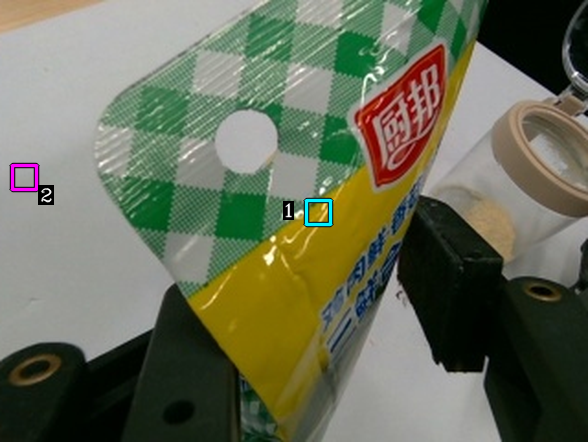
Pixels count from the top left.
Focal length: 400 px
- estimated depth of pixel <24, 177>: 0.220 metres.
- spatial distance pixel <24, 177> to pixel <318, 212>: 0.220 metres.
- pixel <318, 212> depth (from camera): 0.062 metres.
